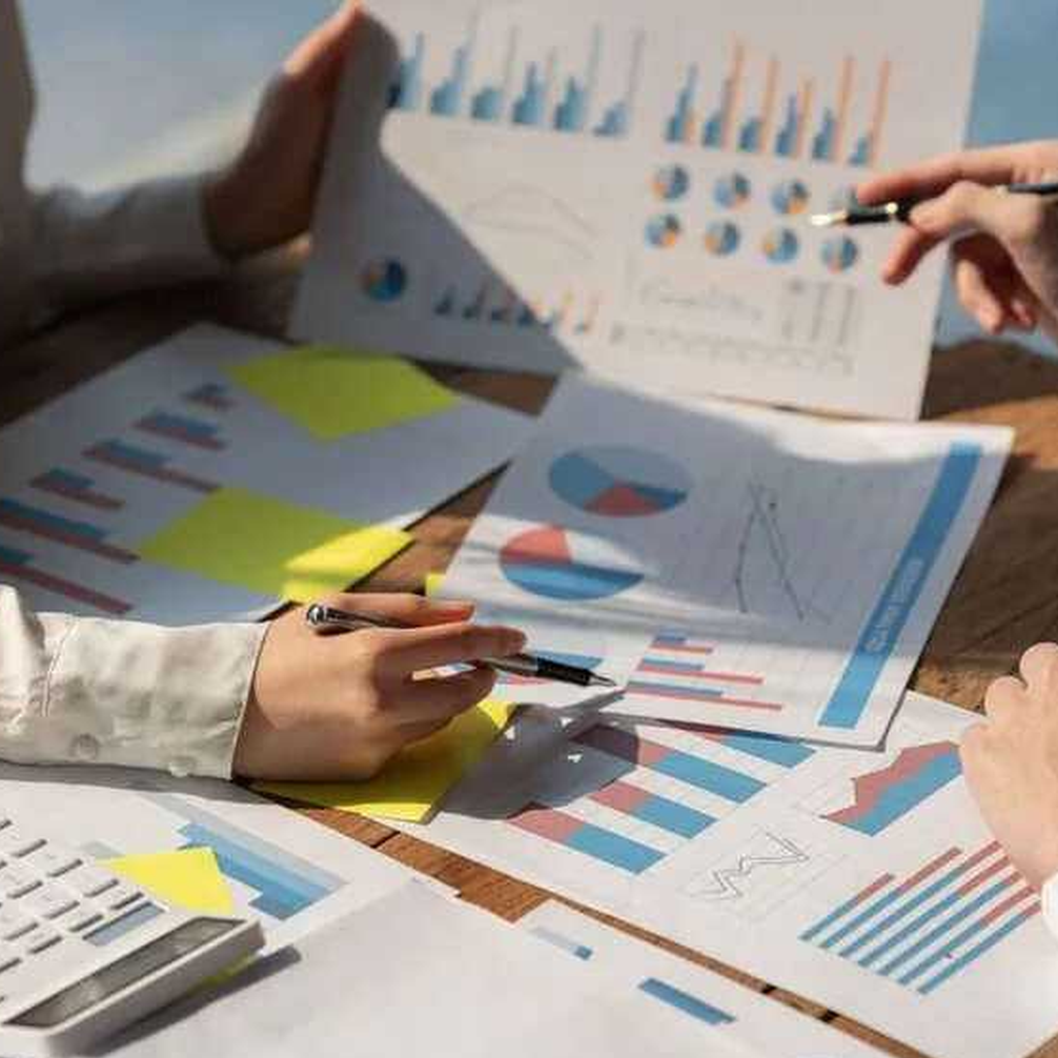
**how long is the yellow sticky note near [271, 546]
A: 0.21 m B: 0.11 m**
B: 0.11 m

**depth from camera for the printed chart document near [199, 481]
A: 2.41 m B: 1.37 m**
B: 1.37 m

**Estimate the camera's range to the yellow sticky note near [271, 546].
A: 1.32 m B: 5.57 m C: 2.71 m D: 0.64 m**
A: 1.32 m

